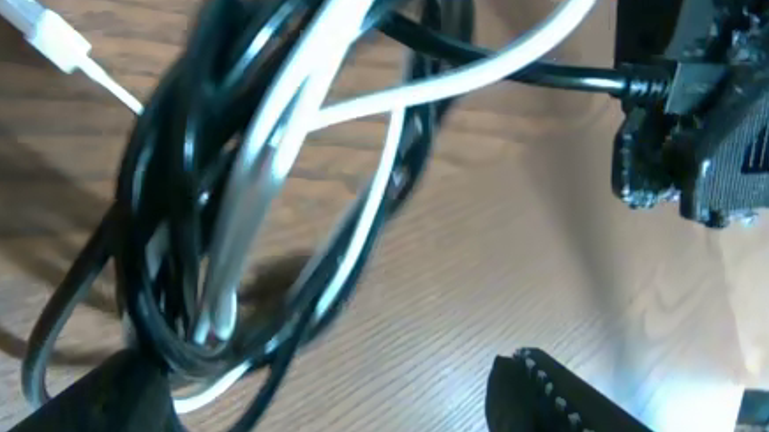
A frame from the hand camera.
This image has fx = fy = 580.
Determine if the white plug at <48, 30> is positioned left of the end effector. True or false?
True
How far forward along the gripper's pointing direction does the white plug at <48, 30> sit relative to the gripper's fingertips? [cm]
About 9 cm.
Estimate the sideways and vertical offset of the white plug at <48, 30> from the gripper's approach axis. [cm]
8 cm left, 4 cm up.
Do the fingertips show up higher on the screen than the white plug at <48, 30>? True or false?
False.
